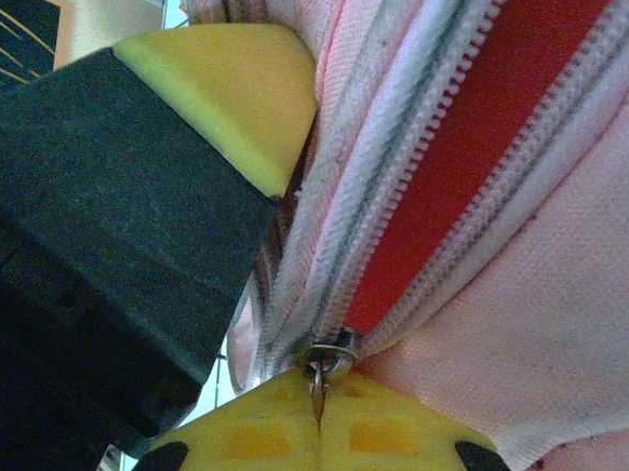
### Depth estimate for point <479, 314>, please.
76 millimeters.

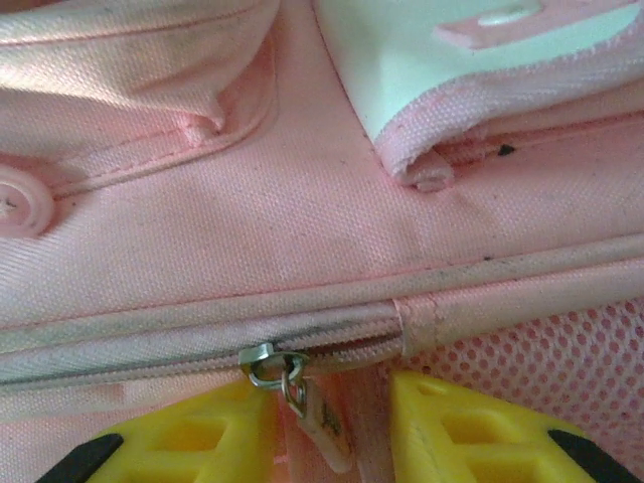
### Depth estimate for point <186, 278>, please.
93 millimeters.

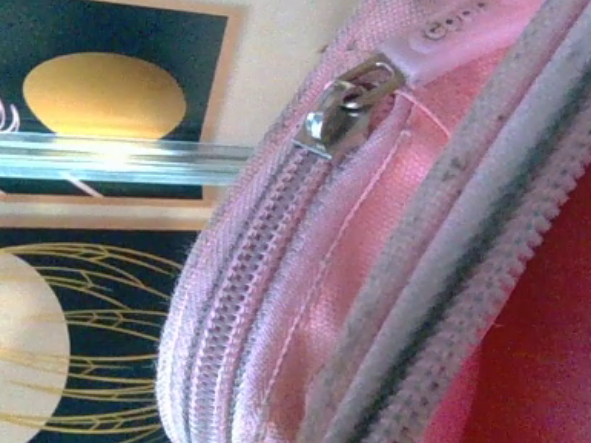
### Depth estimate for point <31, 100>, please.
693 millimeters.

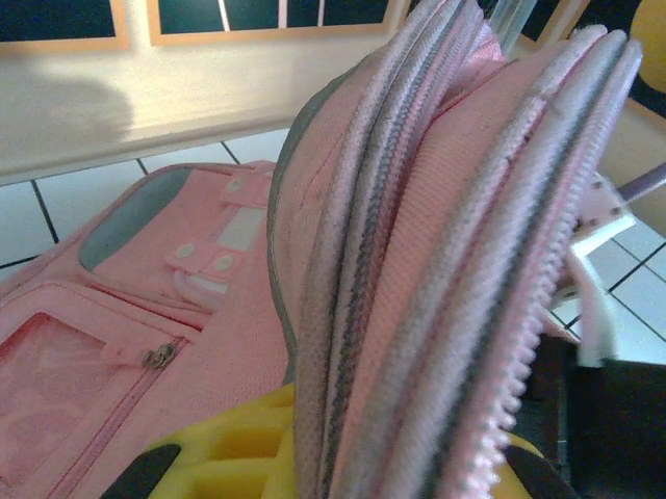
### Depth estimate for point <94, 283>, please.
319 millimeters.

